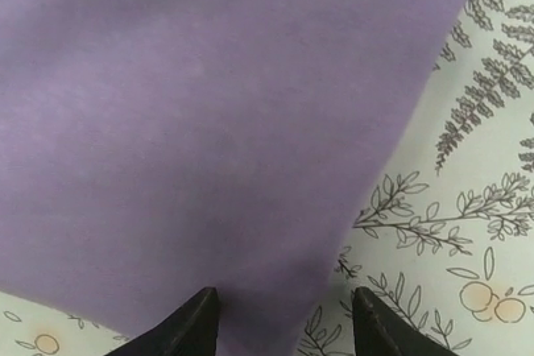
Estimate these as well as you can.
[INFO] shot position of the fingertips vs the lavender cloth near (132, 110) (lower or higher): lower
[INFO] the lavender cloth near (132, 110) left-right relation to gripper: left
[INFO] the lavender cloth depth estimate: 13 centimetres
